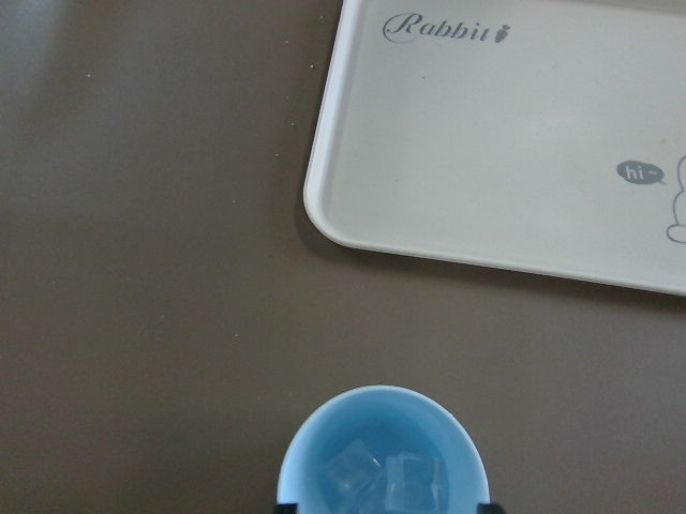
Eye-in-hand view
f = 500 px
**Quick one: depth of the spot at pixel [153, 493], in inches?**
Approximately 10.1 inches.

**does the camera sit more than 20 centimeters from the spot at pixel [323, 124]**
Yes.

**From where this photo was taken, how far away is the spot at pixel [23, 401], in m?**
0.274 meters, roughly.

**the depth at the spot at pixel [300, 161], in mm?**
Its depth is about 319 millimeters.

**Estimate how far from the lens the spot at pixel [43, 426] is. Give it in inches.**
Around 10.6 inches.

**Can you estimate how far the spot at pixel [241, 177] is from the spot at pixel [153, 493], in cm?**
The distance is about 18.6 centimeters.

